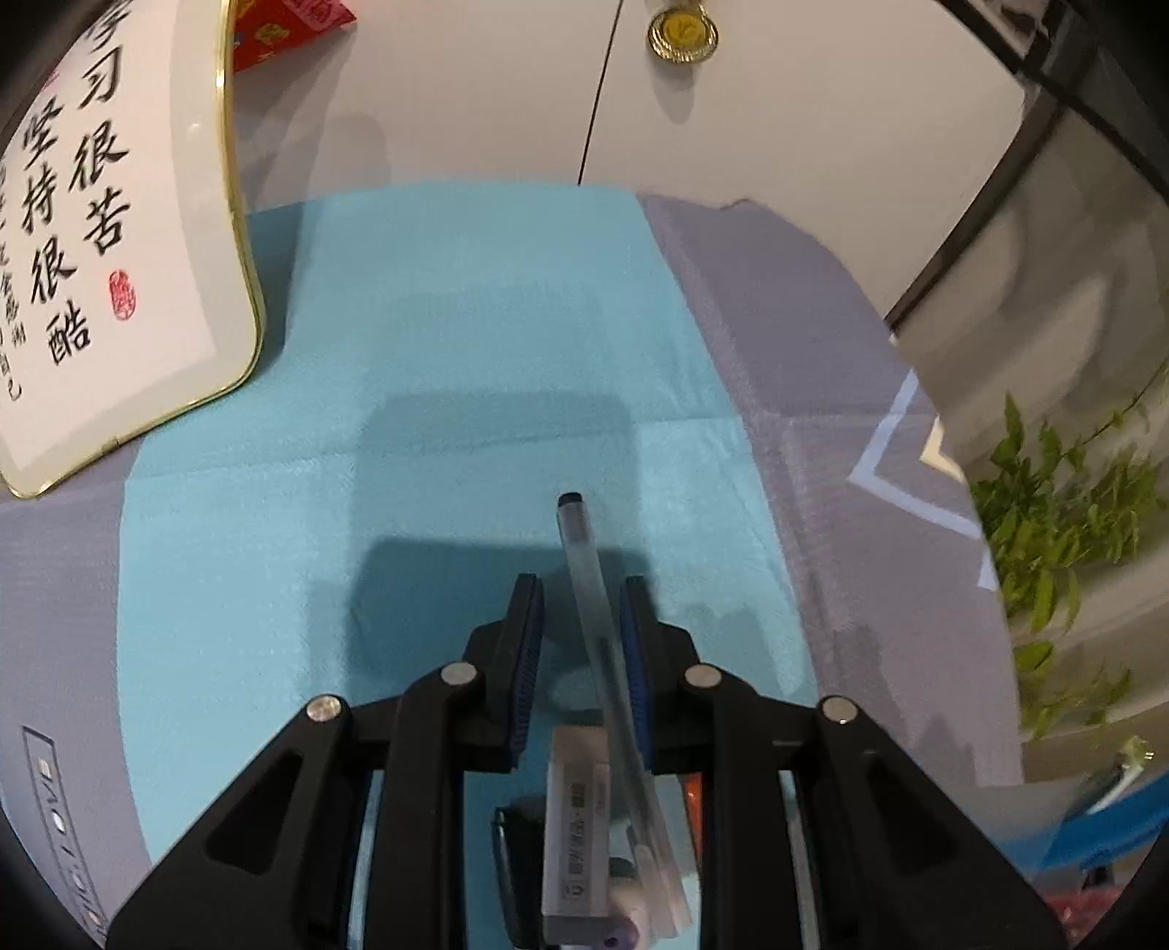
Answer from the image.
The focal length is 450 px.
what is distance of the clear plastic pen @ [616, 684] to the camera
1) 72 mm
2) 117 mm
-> 2) 117 mm
